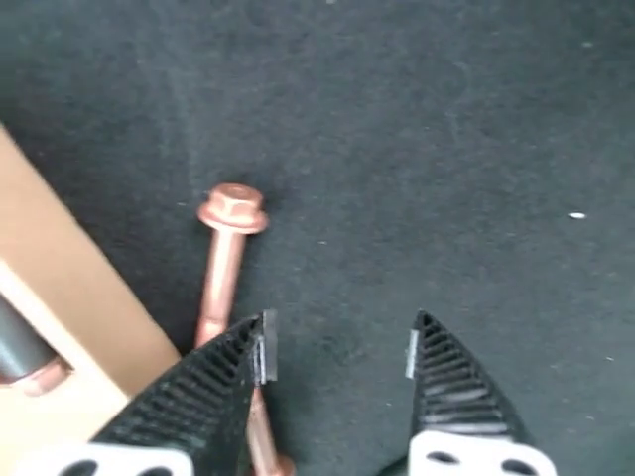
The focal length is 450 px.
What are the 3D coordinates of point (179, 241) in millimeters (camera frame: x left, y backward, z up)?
(42, -146, -3)

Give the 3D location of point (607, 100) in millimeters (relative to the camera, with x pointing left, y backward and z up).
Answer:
(-92, -139, 41)

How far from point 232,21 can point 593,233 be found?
5.49 inches

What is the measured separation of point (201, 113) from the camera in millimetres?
129

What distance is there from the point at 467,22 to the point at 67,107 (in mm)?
114

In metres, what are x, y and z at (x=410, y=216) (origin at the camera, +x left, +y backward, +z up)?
(-0.035, -0.152, 0.005)

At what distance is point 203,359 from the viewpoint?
98 mm

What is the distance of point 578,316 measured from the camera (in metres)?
0.177

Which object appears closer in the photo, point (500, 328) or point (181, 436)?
point (181, 436)

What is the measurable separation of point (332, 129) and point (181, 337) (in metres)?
0.093

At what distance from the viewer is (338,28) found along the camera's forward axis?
12.1 centimetres

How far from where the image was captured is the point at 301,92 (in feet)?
0.420

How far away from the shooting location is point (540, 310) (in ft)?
0.569

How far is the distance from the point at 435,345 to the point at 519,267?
75mm

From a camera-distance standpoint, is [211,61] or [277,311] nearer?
[211,61]

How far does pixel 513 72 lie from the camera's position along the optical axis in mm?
133

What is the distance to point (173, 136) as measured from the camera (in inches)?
5.16

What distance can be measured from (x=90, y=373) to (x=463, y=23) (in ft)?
0.445

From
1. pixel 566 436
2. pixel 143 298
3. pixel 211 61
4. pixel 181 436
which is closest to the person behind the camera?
pixel 181 436

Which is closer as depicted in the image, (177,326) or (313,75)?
(313,75)

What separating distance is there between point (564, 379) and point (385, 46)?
0.155 metres

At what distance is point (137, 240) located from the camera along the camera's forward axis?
0.475ft

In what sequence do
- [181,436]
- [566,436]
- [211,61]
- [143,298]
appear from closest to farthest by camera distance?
[181,436]
[211,61]
[143,298]
[566,436]
